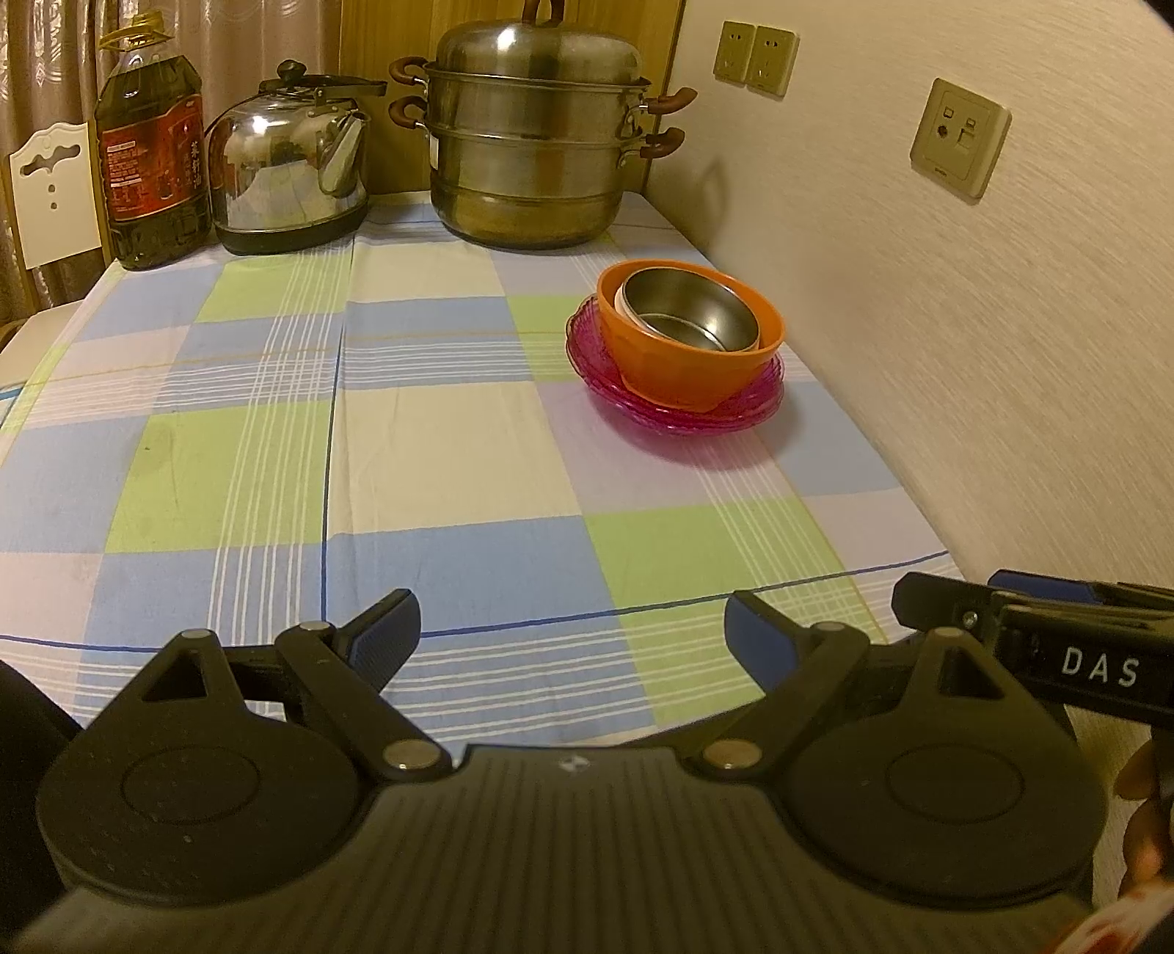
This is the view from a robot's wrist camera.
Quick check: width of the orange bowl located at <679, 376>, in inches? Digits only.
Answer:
5.0
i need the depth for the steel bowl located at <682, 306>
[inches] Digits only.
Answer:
17.9
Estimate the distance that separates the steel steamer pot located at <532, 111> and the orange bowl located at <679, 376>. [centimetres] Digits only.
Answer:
36.7
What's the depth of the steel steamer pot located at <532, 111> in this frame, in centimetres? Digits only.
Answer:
50.7
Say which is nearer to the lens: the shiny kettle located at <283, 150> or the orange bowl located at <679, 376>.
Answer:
orange bowl
